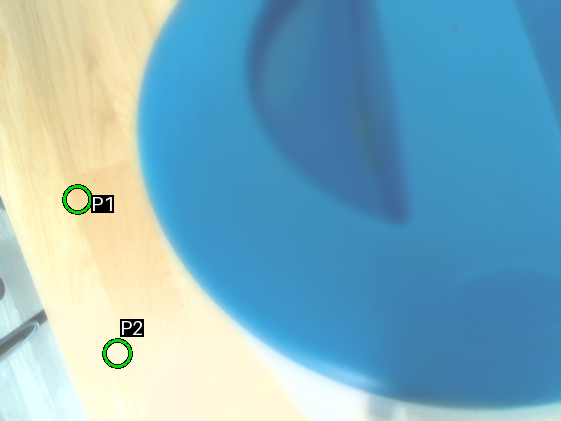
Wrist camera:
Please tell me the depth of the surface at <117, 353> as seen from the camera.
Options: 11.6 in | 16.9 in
16.9 in
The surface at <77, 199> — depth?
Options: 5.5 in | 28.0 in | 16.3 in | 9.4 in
16.3 in
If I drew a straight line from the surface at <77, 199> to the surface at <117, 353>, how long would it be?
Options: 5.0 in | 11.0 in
5.0 in
